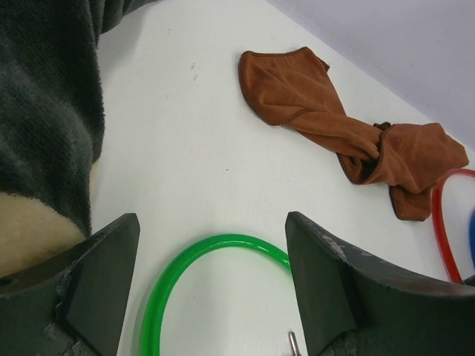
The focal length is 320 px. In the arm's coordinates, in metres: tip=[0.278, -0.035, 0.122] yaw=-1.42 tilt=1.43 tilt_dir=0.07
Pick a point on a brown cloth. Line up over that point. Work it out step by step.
Brown cloth: at (400, 155)
Going straight down, the gripper lands at: (134, 272)
Gap right in the picture: about 0.378 m
Gap up in the picture: about 0.213 m
Picture right, in the arm's axes = (cos(yaw), sin(yaw)) = (cos(-1.42), sin(-1.42)) = (0.150, -0.989)
Picture up, in the arm's axes = (-sin(yaw), cos(yaw)) = (0.989, 0.150)
Move = gap right * picture right + gap up * picture up = 0.378 * (0.150, -0.989) + 0.213 * (0.989, 0.150) = (0.267, -0.342) m
New position = tip + move = (0.278, -0.035) + (0.267, -0.342) = (0.545, -0.377) m
Length of the move = sqrt(0.267^2 + (-0.342)^2) = 0.434 m
Already lined up (within 0.02 m)? 0.434 >= 0.02, so no
